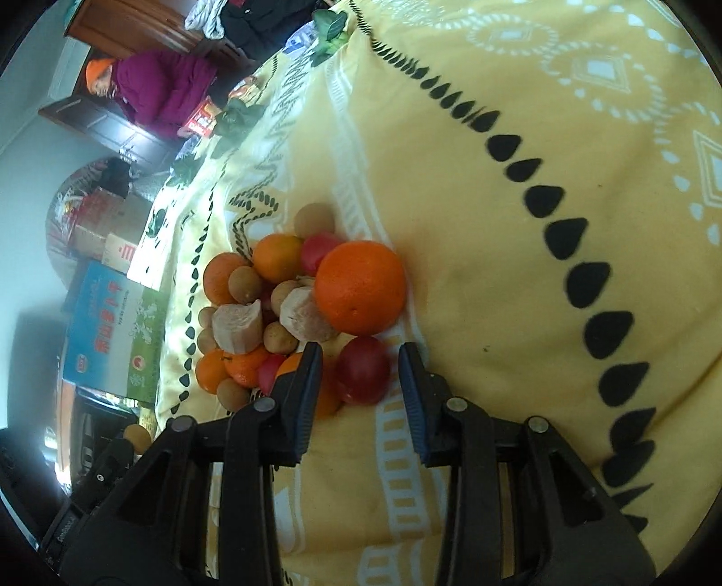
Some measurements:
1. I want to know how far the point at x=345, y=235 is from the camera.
0.151 meters
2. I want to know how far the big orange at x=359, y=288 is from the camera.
0.102 meters
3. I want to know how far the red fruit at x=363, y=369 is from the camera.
0.108 meters
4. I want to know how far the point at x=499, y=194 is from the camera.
0.095 meters
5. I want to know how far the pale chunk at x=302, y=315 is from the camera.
0.133 meters
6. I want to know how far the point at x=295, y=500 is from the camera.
0.114 meters
